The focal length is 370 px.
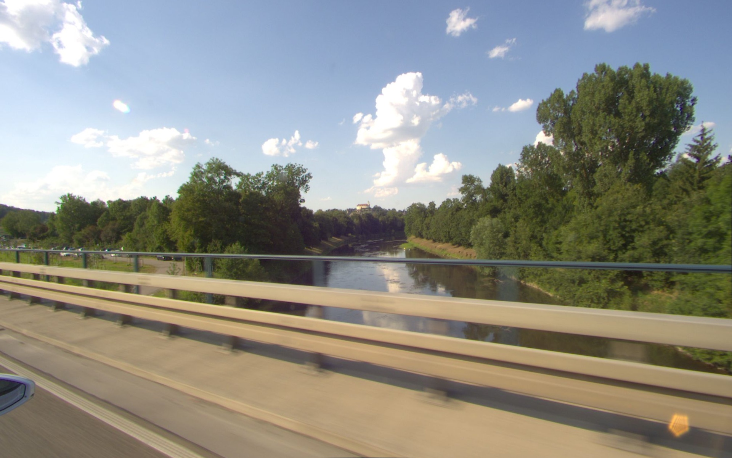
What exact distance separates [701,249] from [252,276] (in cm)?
5095

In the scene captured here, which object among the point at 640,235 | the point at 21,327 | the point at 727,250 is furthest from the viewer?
the point at 640,235

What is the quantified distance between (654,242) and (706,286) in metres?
14.7

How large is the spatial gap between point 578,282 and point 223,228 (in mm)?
57990

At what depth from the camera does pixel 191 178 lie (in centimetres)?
7136

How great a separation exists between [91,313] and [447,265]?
6.49m

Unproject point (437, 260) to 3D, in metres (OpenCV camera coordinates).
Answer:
(0.78, 0.26, 4.12)

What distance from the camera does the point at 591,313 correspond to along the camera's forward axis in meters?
45.3

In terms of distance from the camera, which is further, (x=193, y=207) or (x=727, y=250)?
(x=193, y=207)

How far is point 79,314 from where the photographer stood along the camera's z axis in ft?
22.6

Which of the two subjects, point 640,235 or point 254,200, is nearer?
point 640,235

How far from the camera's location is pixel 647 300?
36.9 meters

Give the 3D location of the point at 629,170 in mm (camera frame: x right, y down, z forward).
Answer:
(41534, -9926, 59136)

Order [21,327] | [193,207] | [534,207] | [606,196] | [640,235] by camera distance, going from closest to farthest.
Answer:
[21,327]
[640,235]
[606,196]
[193,207]
[534,207]

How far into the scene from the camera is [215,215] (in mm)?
67796

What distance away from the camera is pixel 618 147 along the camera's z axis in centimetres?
6013

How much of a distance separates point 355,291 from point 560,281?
5207 centimetres

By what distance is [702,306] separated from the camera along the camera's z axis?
26.6 meters

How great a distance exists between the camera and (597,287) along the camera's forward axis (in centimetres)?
4302

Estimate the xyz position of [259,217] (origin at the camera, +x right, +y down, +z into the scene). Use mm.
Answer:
(-20973, -3479, 73324)

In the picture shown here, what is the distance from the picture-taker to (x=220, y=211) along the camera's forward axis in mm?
71791

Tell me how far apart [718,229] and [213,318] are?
48174 millimetres

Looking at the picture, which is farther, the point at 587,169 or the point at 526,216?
the point at 526,216
